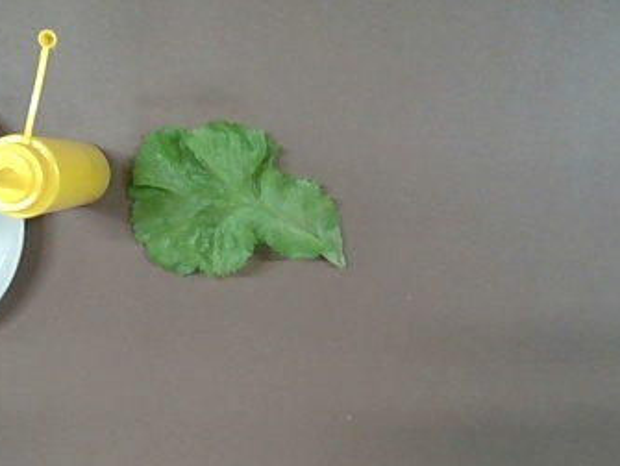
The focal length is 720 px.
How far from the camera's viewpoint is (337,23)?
0.53 meters

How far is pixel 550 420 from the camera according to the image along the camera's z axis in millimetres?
563

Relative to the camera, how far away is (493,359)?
557 millimetres

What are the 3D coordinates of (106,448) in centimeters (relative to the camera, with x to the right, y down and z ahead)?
(-16.3, 17.2, 54.8)

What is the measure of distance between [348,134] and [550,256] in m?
0.17

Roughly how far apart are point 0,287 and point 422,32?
0.36 m

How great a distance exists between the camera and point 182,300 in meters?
0.54

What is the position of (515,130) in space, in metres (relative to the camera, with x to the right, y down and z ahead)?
(0.146, -0.073, 0.542)

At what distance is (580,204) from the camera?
0.55m

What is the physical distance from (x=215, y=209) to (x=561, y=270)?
26.0 centimetres

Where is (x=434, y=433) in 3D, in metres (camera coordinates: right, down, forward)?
(0.096, 0.157, 0.560)

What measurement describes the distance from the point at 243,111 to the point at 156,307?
0.16m

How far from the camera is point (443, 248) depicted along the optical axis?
0.55 meters

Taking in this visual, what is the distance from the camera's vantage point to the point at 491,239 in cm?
54.9

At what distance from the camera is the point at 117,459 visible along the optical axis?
54.9 centimetres

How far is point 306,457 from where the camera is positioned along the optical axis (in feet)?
1.82

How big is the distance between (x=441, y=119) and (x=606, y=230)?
14.7 centimetres

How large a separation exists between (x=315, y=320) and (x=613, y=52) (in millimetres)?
284
